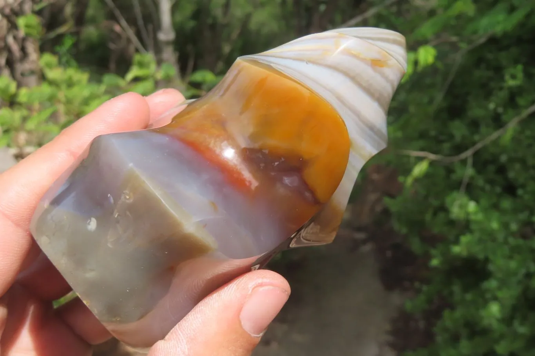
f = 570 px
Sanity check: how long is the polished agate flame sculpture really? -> Looks like 10.5 cm.
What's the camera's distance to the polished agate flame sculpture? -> That's 14.5 cm.
